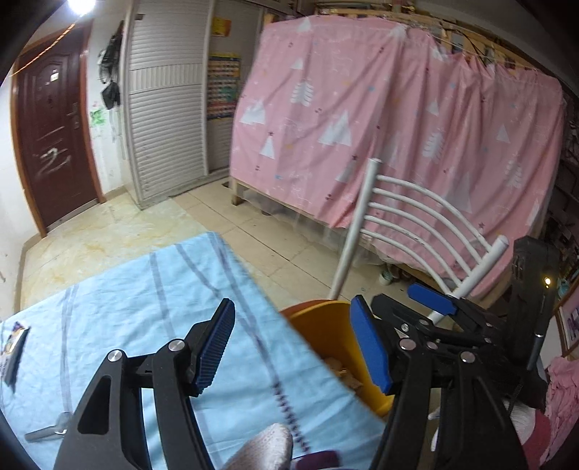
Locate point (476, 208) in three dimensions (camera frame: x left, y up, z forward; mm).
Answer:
(-936, 192, 816)

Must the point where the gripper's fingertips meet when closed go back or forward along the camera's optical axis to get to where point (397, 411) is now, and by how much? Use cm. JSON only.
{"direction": "back", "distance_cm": 8.6}

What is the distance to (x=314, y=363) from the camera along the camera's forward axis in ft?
0.660

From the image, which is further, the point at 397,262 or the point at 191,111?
the point at 191,111

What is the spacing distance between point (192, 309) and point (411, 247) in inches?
43.82

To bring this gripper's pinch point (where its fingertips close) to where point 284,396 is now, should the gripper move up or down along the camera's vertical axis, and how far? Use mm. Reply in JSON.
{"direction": "down", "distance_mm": 102}

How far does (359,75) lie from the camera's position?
0.889 meters

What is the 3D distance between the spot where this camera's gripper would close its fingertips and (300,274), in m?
1.189

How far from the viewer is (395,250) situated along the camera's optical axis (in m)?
1.058

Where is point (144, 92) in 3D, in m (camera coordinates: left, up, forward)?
(1.110, 1.175, 1.109)

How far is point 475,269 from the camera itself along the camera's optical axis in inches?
13.26

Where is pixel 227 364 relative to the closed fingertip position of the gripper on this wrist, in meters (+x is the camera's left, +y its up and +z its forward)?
(0.061, -0.079, 0.057)

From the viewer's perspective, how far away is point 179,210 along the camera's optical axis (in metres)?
1.687

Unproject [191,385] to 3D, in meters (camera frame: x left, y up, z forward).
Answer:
(0.034, -0.048, 0.060)

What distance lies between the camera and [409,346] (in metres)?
0.071

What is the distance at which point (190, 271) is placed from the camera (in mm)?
270

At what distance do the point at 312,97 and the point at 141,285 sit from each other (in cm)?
129.7

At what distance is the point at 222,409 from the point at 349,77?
1374mm

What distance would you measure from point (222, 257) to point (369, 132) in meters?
1.051

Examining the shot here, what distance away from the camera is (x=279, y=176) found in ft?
4.541

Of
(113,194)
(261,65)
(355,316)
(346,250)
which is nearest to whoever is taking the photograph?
(355,316)

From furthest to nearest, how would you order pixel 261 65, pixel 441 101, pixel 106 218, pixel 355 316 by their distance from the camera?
1. pixel 106 218
2. pixel 261 65
3. pixel 441 101
4. pixel 355 316

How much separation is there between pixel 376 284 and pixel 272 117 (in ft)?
4.089

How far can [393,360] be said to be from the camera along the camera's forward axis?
6.9 cm

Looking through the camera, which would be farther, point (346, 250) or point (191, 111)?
point (191, 111)

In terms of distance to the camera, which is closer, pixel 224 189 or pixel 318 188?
pixel 318 188

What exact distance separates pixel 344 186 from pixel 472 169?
0.712 meters
